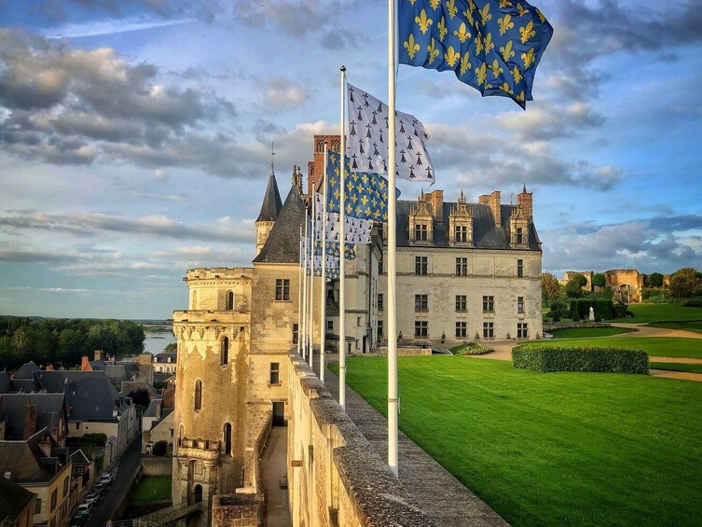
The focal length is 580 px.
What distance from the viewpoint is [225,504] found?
17.4 meters

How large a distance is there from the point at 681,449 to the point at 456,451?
4408 millimetres

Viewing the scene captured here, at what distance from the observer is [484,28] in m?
7.65

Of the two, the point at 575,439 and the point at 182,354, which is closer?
the point at 575,439

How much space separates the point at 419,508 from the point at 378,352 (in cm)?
3361

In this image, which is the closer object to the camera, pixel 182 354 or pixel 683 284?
pixel 182 354

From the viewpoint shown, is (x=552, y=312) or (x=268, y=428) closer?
(x=268, y=428)

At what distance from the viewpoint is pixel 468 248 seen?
49.8 meters

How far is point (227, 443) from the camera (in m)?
33.4

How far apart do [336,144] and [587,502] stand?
104 feet

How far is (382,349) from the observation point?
39.9 m

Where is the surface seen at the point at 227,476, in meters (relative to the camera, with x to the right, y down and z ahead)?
(-6.99, 11.99, 32.45)

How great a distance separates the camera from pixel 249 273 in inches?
1380

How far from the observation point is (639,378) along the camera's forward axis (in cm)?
2058

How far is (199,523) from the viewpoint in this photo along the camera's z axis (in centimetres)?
3260

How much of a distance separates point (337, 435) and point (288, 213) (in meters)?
26.0

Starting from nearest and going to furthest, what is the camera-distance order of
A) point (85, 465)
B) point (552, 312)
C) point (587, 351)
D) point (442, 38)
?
point (442, 38) → point (587, 351) → point (85, 465) → point (552, 312)

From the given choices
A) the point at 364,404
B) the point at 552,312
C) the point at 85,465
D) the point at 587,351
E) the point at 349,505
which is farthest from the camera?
the point at 552,312

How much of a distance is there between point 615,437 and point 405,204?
41788 millimetres

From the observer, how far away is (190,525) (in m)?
32.5

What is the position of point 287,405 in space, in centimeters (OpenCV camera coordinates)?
(-341, 763, 3097)

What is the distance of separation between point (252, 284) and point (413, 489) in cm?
2608

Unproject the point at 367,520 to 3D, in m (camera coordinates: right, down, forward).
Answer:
(0.14, 2.17, 4.88)
